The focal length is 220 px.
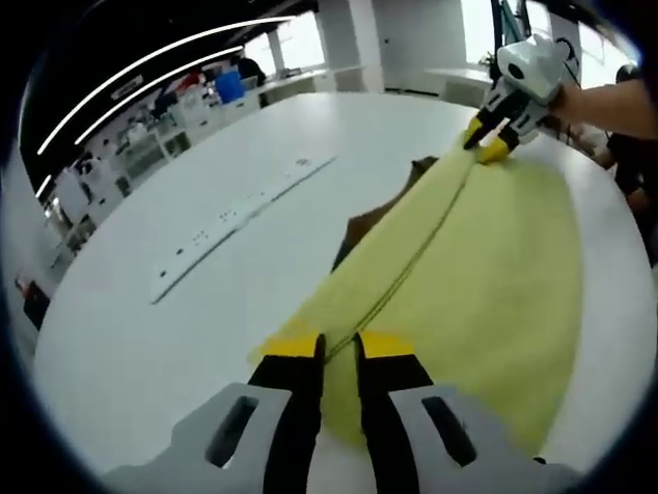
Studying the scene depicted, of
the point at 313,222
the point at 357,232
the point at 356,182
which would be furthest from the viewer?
the point at 356,182

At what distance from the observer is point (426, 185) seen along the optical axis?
182mm

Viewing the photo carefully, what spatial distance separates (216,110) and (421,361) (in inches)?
89.55

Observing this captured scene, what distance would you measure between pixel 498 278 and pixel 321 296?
0.402 ft

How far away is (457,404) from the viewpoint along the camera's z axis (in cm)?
4.9

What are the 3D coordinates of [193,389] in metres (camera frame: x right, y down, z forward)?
(-0.099, 0.104, 0.112)

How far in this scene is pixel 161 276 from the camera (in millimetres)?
193

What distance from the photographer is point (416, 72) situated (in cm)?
311.5

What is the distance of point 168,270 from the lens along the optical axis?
197mm

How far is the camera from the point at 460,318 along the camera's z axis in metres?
0.110

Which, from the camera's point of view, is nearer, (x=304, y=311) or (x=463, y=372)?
(x=463, y=372)

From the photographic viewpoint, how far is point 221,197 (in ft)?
0.896

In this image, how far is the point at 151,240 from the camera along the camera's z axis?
250 mm

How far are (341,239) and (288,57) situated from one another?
613.7cm

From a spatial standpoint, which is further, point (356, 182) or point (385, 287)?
point (356, 182)

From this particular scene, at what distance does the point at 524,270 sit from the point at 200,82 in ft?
22.187

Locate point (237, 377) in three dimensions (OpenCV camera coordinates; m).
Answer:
(-0.061, 0.086, 0.118)

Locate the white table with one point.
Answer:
[154,339]
